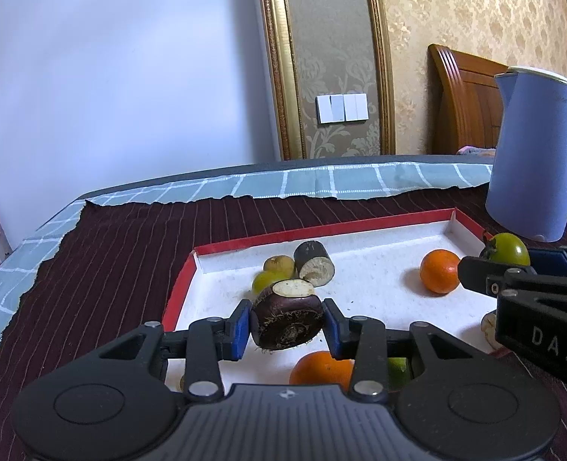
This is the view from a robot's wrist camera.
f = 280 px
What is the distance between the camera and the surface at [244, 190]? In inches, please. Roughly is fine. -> 20 inches.
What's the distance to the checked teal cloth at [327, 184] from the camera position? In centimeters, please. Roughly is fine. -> I'd estimate 49 centimeters.
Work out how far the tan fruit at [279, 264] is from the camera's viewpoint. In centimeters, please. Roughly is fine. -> 25 centimeters from the camera.
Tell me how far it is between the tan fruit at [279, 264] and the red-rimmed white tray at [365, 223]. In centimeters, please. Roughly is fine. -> roughly 11 centimeters
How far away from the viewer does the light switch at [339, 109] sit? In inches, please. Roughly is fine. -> It's 32 inches away.
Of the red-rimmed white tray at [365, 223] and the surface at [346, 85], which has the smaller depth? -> The red-rimmed white tray at [365, 223], I think.
